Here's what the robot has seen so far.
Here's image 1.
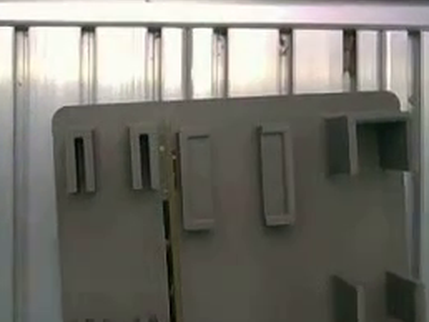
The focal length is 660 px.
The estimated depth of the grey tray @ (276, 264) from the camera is 16 inches.
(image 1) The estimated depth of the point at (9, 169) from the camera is 15 inches.
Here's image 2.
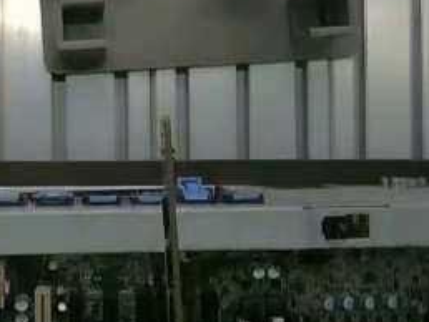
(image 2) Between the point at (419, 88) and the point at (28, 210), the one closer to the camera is the point at (28, 210).
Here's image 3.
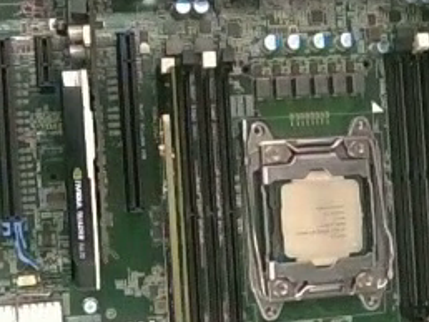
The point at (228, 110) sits 13 inches from the camera.
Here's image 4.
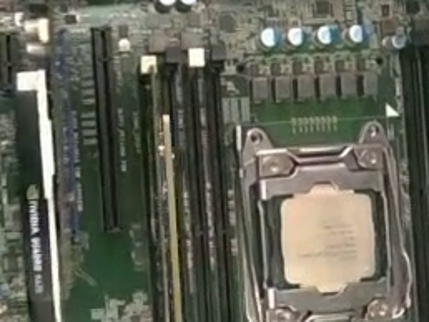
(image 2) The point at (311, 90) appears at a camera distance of 17 inches.
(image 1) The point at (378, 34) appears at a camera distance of 16 inches.
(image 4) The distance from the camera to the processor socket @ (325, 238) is 12 inches.
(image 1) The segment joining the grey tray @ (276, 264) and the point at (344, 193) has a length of 2 inches.
